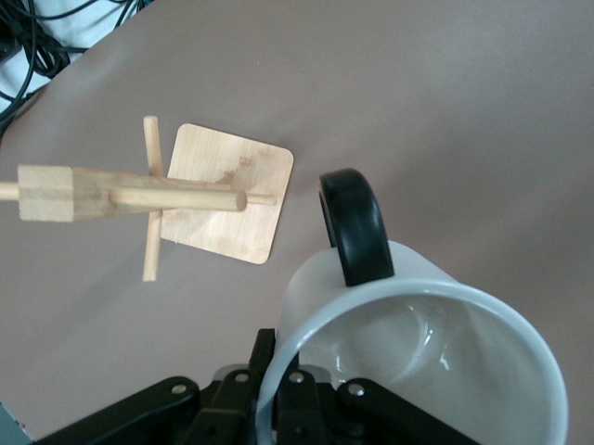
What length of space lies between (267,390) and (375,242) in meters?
0.06

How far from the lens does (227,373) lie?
12.4cm

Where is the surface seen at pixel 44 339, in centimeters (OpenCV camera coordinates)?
(-37.9, 16.8, 52.8)

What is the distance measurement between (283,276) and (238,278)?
65 millimetres

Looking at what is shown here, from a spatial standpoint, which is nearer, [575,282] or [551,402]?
[551,402]

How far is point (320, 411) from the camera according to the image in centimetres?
9.8

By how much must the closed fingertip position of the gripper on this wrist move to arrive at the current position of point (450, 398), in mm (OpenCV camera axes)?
(84, 22, 11)

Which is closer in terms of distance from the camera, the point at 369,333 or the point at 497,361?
the point at 497,361

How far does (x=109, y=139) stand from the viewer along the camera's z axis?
49.9cm

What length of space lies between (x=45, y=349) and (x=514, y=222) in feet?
2.30

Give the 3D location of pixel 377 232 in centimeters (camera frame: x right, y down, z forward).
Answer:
(2.5, 0.2, 11.9)

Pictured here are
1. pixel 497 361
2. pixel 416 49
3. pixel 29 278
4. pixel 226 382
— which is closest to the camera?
pixel 226 382

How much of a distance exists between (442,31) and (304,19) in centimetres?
18.3

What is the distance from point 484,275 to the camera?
0.50 metres

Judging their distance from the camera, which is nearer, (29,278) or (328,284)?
(328,284)

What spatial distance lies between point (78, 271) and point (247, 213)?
0.867 feet

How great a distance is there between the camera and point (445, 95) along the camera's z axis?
1.573ft

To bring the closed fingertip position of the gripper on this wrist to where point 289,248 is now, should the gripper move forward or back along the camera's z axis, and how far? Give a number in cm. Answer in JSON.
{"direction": "forward", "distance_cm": 34.0}

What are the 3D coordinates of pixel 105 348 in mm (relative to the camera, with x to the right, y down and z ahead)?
(-287, 180, 526)

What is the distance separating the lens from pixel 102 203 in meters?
0.18

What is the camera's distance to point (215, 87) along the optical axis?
488mm

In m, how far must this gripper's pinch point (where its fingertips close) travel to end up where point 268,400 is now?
0.05

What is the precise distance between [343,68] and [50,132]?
0.42m

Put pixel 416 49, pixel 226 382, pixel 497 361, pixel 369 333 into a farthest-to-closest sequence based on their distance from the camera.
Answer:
pixel 416 49
pixel 369 333
pixel 497 361
pixel 226 382

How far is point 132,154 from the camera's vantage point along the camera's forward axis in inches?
19.67

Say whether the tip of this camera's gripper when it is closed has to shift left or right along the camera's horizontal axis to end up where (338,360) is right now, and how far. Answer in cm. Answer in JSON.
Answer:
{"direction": "right", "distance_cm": 3.3}

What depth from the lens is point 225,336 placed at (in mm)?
518
